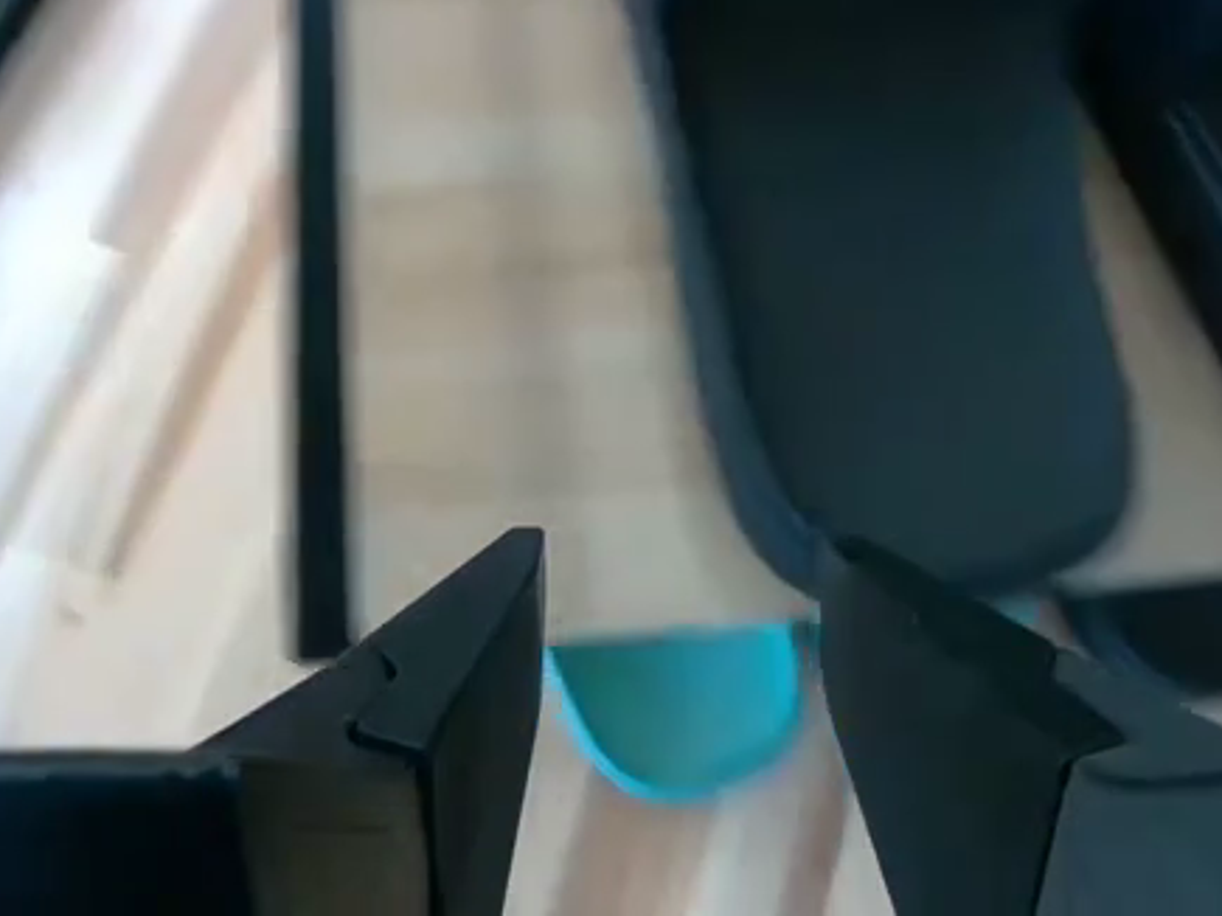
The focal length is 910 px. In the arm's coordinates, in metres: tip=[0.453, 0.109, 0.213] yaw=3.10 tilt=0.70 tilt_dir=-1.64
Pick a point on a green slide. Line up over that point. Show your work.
Green slide: at (675, 706)
Going straight down, the gripper lands at: (655, 648)
Offset right in the picture ≈ 0.015 m
Offset up in the picture ≈ -0.004 m
Picture right, in the arm's axes = (cos(yaw), sin(yaw)) = (cos(3.10), sin(3.10)) = (-0.999, 0.042)
Picture up, in the arm's axes = (-sin(yaw), cos(yaw)) = (-0.042, -0.999)
Move = offset right × picture right + offset up × picture up = 0.015 × (-0.999, 0.042) + (-0.004) × (-0.042, -0.999) = (-0.015, 0.005) m
Target = tip + move = (0.453, 0.109) + (-0.015, 0.005) = (0.438, 0.114) m
Length of the move = √((-0.015)² + 0.005²) = 0.016 m
Already lined up (within 0.02 m)? 0.016 < 0.02, so yes
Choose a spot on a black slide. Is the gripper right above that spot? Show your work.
Black slide: at (889, 271)
Going straight down, the gripper lands at: (655, 648)
Offset right in the picture ≈ 0.054 m
Offset up in the picture ≈ 0.083 m
Picture right, in the arm's axes = (cos(yaw), sin(yaw)) = (cos(3.10), sin(3.10)) = (-0.999, 0.042)
Picture up, in the arm's axes = (-sin(yaw), cos(yaw)) = (-0.042, -0.999)
Move = offset right × picture right + offset up × picture up = 0.054 × (-0.999, 0.042) + 0.083 × (-0.042, -0.999) = (-0.057, -0.081) m
Target = tip + move = (0.453, 0.109) + (-0.057, -0.081) = (0.396, 0.028) m
Length of the move = √((-0.057)² + (-0.081)²) = 0.099 m
Lined up (within 0.02 m)? 0.099 ≥ 0.02, so no
